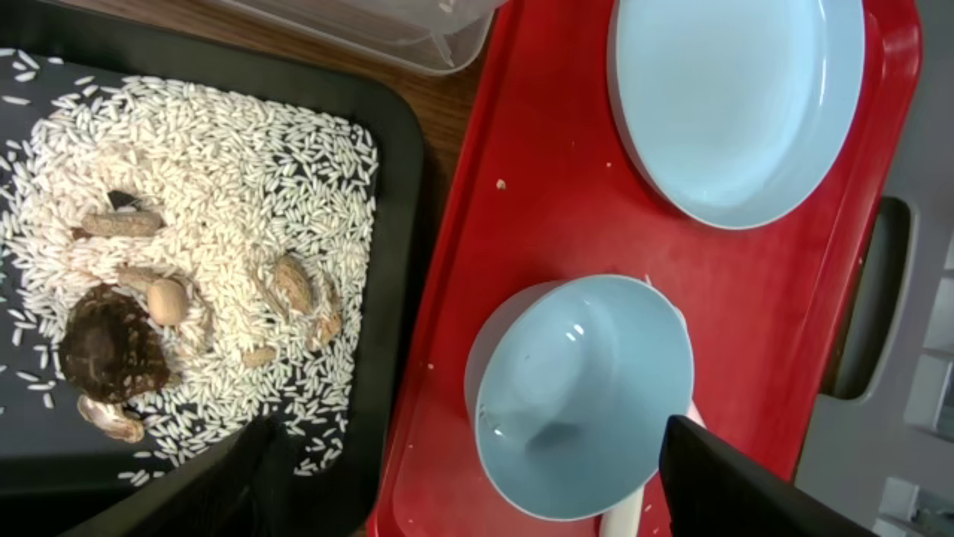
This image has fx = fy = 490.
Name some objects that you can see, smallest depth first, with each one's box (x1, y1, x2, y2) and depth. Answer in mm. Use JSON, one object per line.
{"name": "dried shiitake mushroom", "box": [61, 285, 170, 404], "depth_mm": 165}
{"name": "dried shiitake mushroom", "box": [82, 212, 164, 237], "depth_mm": 173}
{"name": "round beige nut", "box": [146, 279, 188, 325], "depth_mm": 180}
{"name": "black tray", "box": [0, 0, 423, 536], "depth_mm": 189}
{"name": "dried shiitake mushroom", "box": [78, 395, 145, 443], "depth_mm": 190}
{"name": "white rice", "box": [0, 78, 379, 467], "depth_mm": 195}
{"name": "dried shiitake mushroom", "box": [274, 255, 313, 313], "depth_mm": 201}
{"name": "dried shiitake mushroom", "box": [243, 346, 277, 368], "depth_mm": 206}
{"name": "dried shiitake mushroom", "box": [307, 270, 343, 352], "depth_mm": 216}
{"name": "red tray", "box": [370, 0, 921, 537], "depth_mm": 249}
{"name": "light blue bowl", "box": [465, 276, 693, 521], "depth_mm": 271}
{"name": "light blue plate", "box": [608, 0, 865, 230], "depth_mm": 285}

